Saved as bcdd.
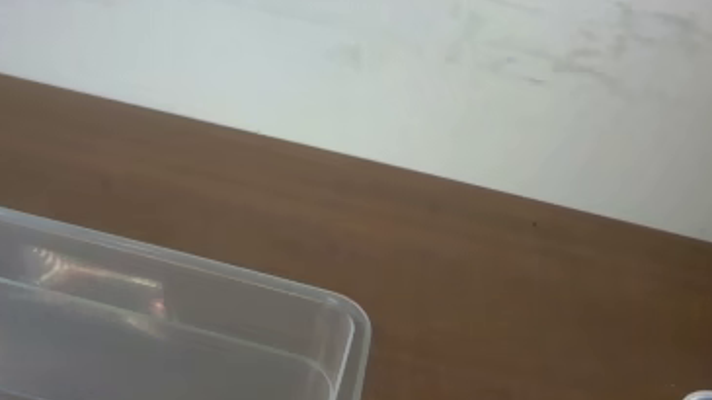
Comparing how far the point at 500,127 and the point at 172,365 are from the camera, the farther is the point at 500,127.
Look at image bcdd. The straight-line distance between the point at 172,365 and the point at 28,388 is 3 inches.
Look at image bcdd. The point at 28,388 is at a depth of 12 inches.
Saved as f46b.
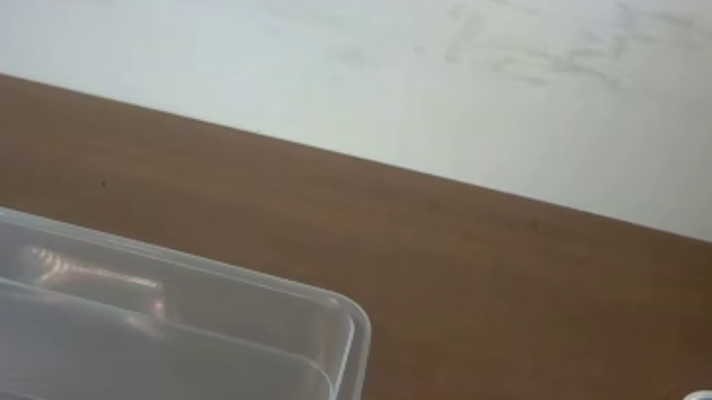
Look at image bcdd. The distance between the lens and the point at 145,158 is 22 inches.
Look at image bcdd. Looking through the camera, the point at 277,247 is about 18 inches away.
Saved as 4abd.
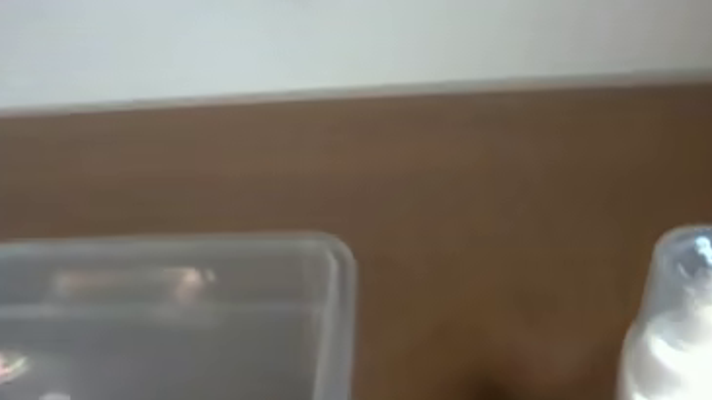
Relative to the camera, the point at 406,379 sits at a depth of 12 inches.
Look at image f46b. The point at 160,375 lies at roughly 12 inches from the camera.
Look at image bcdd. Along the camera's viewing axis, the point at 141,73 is 25 inches out.
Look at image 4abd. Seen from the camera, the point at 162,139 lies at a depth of 23 inches.
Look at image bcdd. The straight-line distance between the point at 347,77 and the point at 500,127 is 6 inches.
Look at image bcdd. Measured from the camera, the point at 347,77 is 24 inches away.
